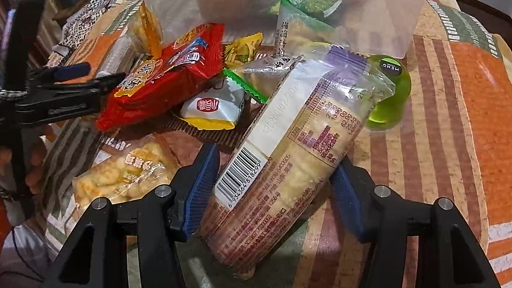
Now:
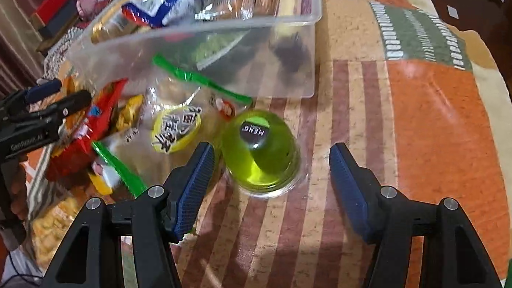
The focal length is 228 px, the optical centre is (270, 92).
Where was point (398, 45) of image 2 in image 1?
[455, 31]
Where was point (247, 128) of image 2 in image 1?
[385, 65]
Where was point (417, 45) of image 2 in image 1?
[467, 34]
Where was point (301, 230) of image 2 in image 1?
[417, 159]
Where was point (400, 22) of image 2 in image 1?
[452, 16]
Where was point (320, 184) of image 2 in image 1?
[421, 124]
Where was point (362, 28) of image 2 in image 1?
[427, 15]
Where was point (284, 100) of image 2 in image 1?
hidden
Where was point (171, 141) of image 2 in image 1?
hidden
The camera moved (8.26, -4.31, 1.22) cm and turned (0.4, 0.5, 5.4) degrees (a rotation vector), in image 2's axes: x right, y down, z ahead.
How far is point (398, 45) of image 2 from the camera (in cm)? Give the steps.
Match in image 1: (455, 31)
Lens distortion: too large to triangulate
Depth ≈ 17.1 cm
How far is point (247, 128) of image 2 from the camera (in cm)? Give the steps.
Match in image 1: (385, 65)
Lens distortion: too large to triangulate
Depth ≈ 12.2 cm
